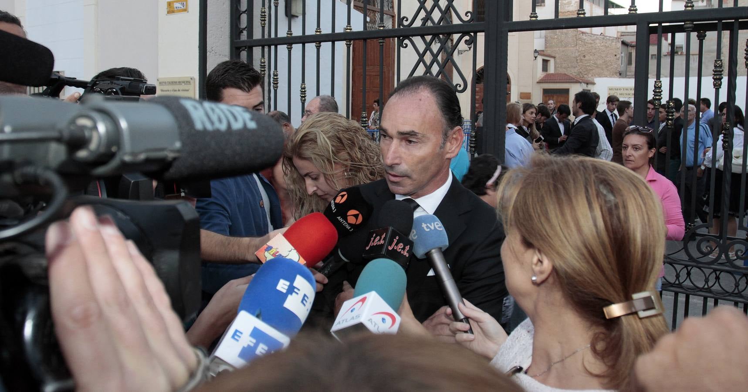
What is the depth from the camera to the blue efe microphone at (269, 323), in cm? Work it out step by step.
Opposite edges: (278, 257), (214, 376)
Real size across the view: about 30.0 cm
Apparent size = sqrt((278 - 214)^2 + (376 - 257)^2) = 135 px
Focal length: about 610 px
Distance from the camera = focal length * real size / apparent size = 610 * 30.0 / 135 = 135.6 cm
